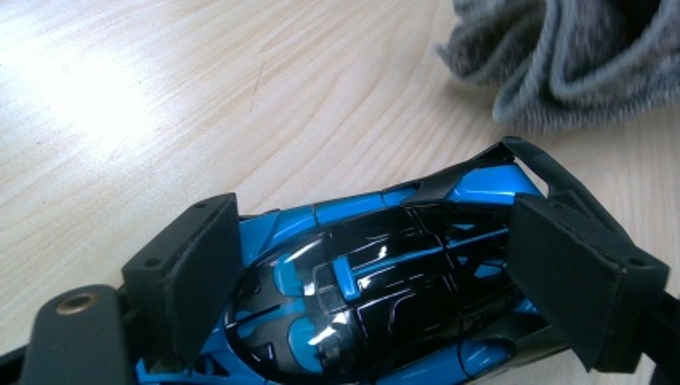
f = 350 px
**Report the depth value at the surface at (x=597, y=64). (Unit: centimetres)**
13.6 cm

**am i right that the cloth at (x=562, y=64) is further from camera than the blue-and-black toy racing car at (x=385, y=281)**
Yes

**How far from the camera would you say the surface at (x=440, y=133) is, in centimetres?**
17.3 cm

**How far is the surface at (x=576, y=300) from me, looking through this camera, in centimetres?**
6.5 cm

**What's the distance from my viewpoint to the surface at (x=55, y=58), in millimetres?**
177 mm

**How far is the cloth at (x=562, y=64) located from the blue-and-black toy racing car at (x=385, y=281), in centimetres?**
11.8 cm

